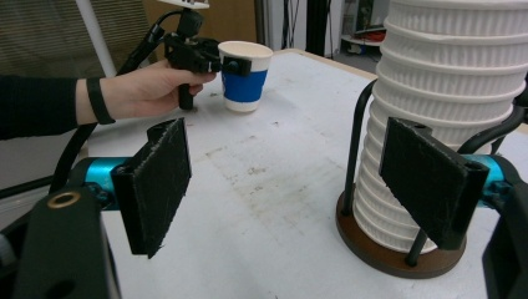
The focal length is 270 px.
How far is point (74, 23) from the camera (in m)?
2.06
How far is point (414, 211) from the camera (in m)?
0.09
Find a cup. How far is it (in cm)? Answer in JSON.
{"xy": [244, 56], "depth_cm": 37.4}
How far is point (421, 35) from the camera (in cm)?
13.5
